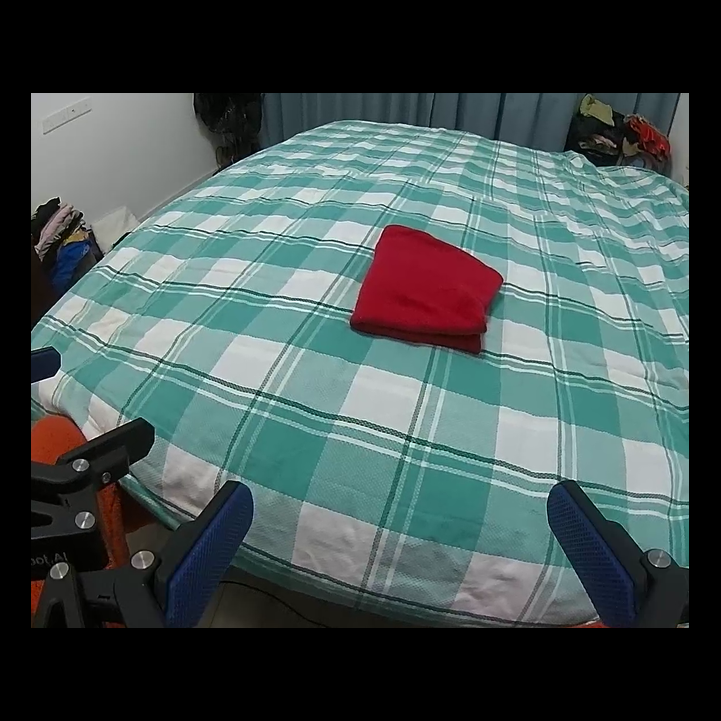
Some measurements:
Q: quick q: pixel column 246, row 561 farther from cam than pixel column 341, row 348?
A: No
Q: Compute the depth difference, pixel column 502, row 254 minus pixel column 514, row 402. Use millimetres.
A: About 231mm further away.
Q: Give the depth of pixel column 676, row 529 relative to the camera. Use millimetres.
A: Looks like 247mm.
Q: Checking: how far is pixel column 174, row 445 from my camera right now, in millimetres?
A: Somewhere near 353mm.
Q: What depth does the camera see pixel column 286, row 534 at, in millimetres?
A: Estimated at 314mm.
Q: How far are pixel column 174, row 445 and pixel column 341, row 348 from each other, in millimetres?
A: It comes to 236mm.
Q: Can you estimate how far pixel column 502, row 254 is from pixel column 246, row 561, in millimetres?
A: About 653mm, straight-line.
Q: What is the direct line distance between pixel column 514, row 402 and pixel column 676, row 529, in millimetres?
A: I get 273mm.
